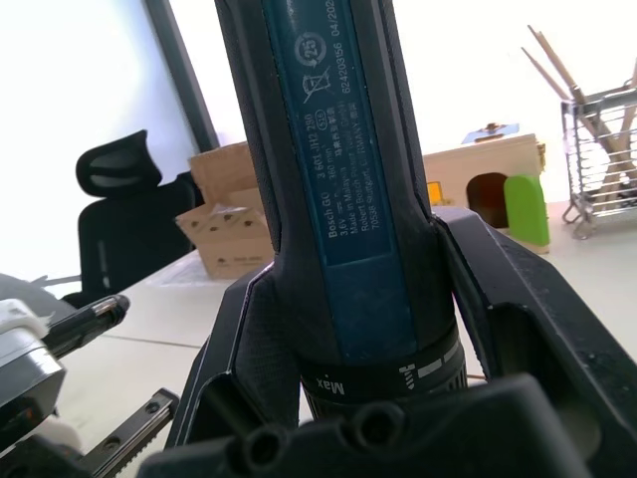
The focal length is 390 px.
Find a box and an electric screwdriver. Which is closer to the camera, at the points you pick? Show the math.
Box: pixel (226, 228), depth: about 53.8 cm
Electric screwdriver: pixel (363, 286), depth: about 7.2 cm
Depths: 7.2 < 53.8
Closer to the camera: electric screwdriver
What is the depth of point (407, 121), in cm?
7.1
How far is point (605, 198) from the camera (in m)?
0.395
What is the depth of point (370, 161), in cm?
6.8
